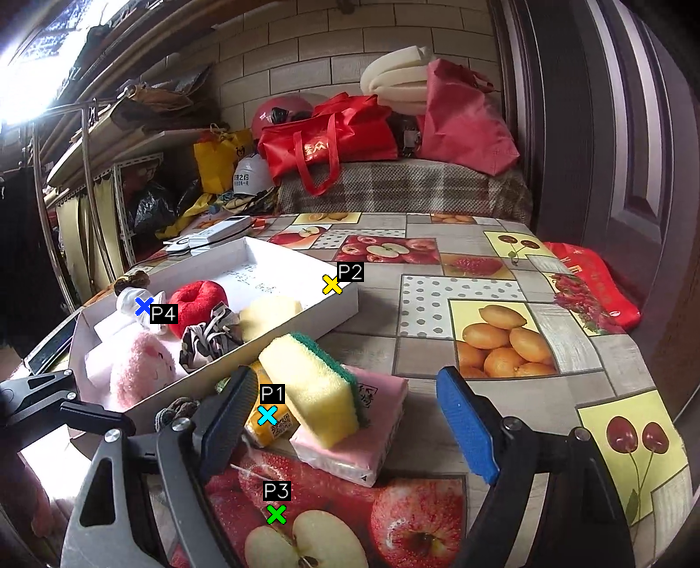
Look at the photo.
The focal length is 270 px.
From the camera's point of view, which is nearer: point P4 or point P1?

point P1

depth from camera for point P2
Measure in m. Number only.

0.28

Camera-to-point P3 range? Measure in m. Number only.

0.11

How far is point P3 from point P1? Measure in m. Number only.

0.06

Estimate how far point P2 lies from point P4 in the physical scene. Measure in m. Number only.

0.23

